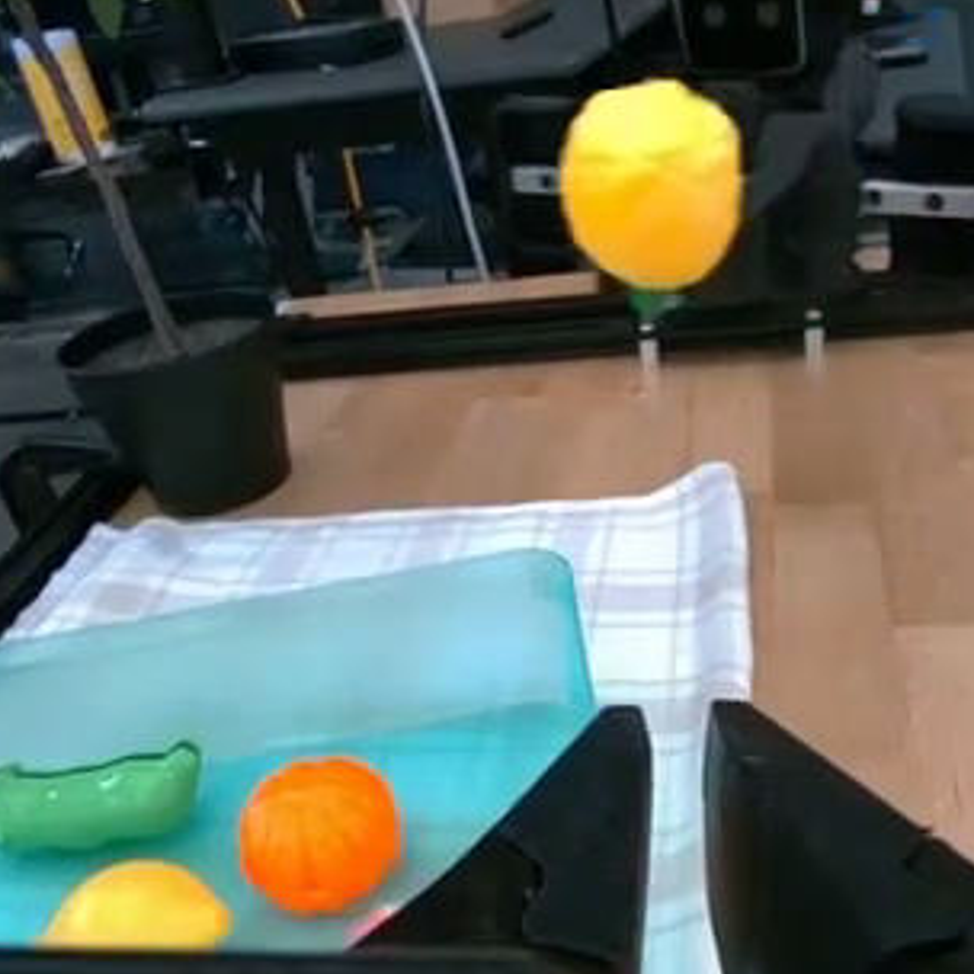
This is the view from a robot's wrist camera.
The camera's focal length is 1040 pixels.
Prompt: If a caption for this image read 'the green pod seen at (72, 808) is on the right, the yellow fruit seen at (648, 158) is on the left', would the caption contain an error?
Response: Yes.

Prompt: Would a coin placed midway between the green pod seen at (72, 808) and the yellow fruit seen at (648, 158) be on the left of the yellow fruit seen at (648, 158) in the photo?
Response: Yes.

